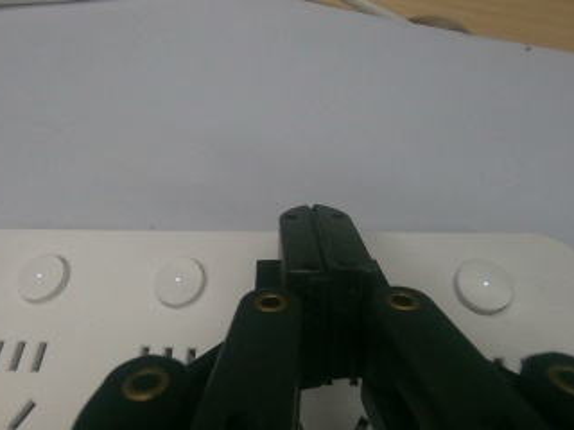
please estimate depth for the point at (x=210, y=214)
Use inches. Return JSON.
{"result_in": 6.2}
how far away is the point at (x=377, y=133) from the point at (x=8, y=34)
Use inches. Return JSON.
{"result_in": 8.8}
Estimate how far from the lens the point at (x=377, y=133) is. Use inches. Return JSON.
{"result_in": 6.8}
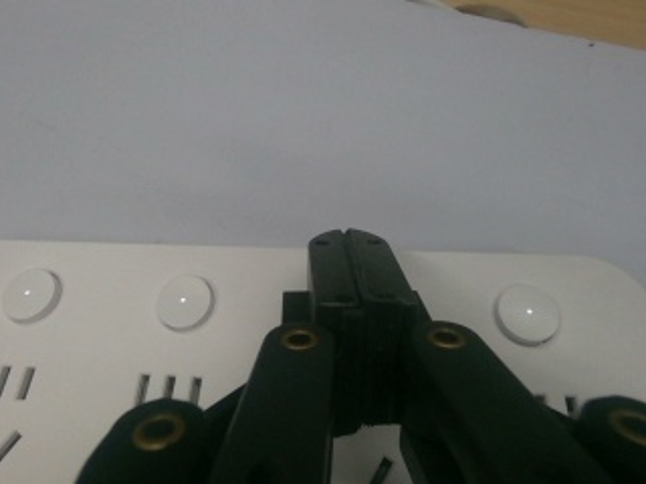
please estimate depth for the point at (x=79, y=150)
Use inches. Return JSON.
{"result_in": 6.8}
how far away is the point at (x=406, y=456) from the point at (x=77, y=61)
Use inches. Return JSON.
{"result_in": 8.5}
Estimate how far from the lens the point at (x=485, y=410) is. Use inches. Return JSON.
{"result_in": 2.2}
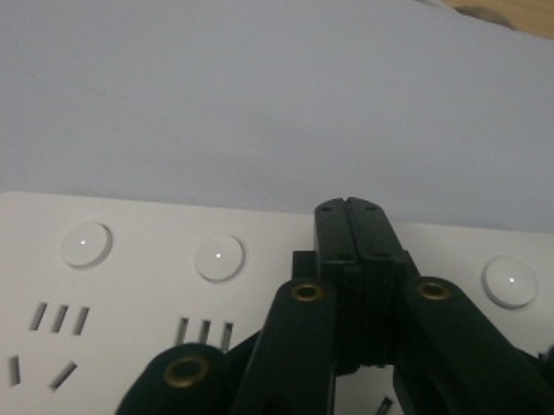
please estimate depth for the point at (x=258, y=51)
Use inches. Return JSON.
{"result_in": 7.7}
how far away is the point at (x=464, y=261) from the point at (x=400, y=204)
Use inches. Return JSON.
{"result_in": 1.8}
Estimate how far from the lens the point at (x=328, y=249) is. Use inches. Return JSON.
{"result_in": 3.1}
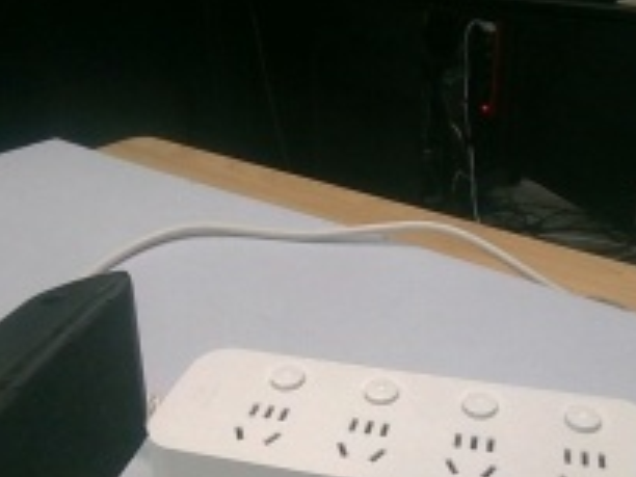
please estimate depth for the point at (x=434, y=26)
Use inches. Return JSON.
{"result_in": 68.5}
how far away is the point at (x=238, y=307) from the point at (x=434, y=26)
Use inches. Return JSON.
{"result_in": 58.9}
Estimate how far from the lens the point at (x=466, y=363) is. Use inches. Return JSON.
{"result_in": 13.8}
